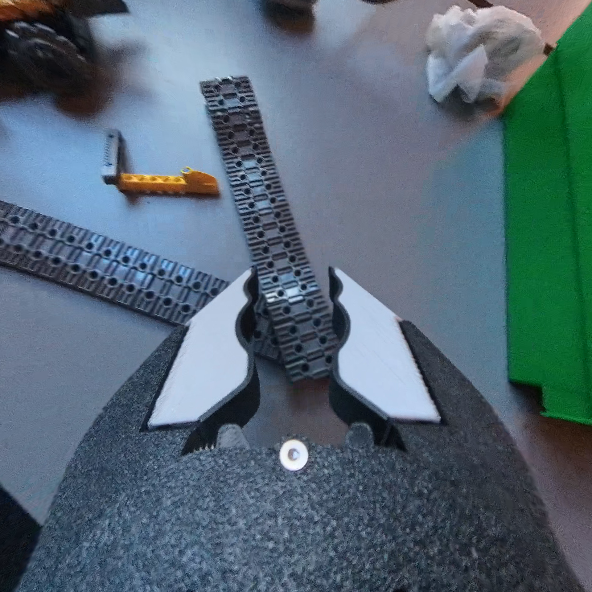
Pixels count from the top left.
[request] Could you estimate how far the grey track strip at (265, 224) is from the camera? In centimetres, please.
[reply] 18 centimetres
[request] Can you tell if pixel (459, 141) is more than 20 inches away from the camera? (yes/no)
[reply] no
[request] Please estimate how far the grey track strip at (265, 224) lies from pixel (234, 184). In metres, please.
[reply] 0.04 metres
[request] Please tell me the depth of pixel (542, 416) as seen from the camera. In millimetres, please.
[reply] 175 millimetres
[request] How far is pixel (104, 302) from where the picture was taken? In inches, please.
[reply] 6 inches
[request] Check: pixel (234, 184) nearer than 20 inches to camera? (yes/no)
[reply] yes
